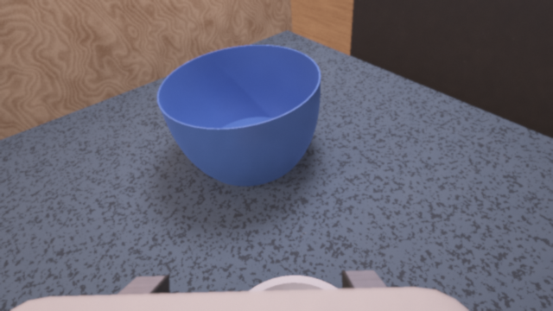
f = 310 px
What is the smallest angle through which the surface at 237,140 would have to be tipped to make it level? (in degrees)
89
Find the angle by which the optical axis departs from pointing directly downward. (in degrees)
48
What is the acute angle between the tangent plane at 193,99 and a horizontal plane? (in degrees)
81
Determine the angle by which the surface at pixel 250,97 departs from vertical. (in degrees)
19
